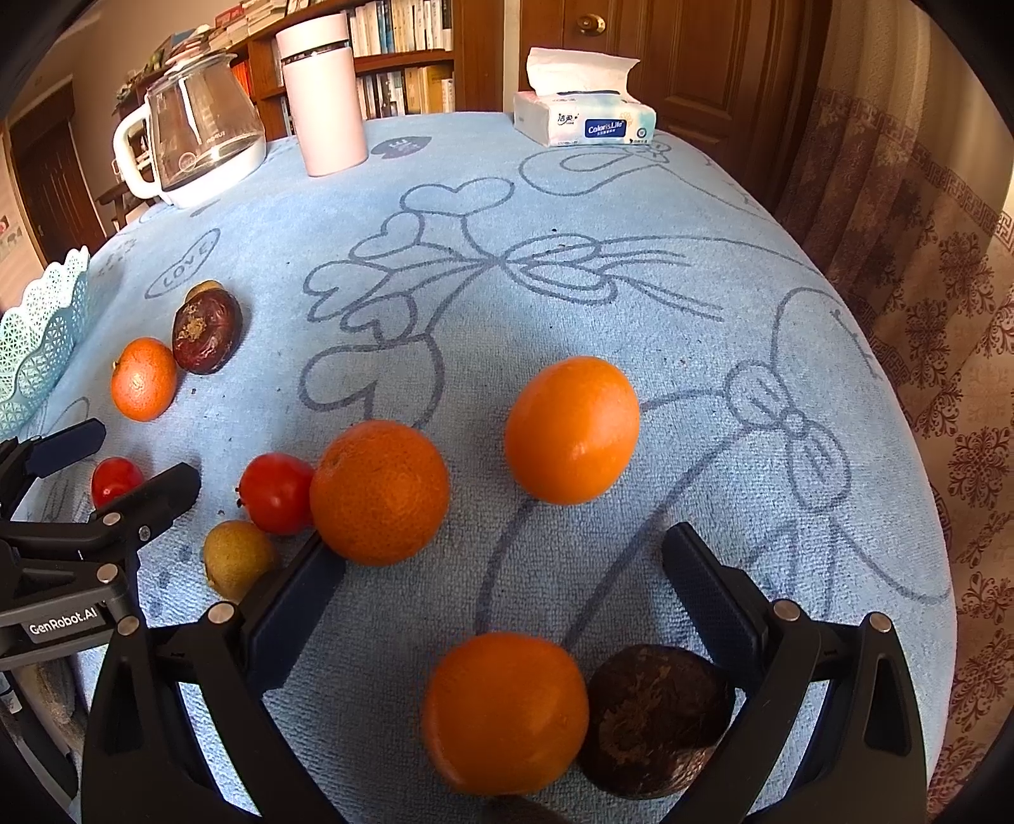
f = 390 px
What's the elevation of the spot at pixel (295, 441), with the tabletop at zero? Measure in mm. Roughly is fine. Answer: 0 mm
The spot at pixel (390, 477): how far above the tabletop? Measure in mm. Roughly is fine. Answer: 31 mm
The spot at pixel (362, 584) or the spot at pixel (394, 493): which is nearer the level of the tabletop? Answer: the spot at pixel (362, 584)
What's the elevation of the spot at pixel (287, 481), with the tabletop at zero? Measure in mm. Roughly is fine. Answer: 20 mm
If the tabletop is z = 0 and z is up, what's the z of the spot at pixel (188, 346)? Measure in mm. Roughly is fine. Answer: 17 mm
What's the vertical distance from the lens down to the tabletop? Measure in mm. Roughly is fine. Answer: 111 mm
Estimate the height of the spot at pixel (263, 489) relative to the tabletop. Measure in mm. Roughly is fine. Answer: 20 mm
